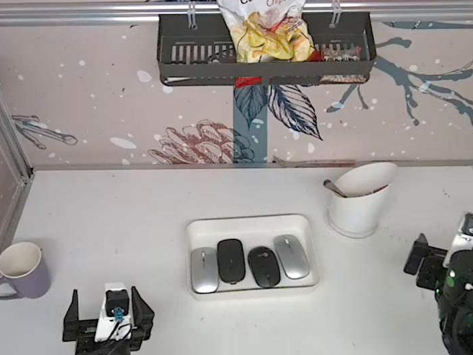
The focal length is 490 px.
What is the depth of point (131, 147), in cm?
123.5
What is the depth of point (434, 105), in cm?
117.2
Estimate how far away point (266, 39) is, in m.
0.87
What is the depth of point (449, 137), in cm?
122.2
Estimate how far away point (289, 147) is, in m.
1.25
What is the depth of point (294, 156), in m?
1.25
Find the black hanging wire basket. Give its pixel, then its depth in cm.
(194, 49), 95.0 cm
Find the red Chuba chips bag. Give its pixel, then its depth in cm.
(268, 23), 86.7 cm
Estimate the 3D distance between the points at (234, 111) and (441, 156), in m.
0.55
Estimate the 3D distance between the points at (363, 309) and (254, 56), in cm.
56.8
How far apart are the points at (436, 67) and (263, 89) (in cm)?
39.1
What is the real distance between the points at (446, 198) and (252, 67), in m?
0.60
